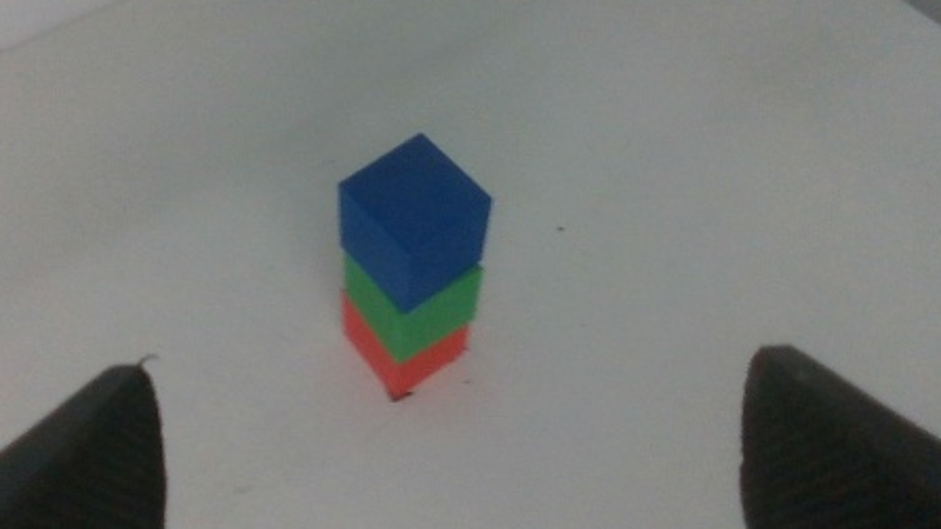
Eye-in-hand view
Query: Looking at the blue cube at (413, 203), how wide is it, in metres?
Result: Close to 0.066 m.
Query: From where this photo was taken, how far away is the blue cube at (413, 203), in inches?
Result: Roughly 16.7 in.
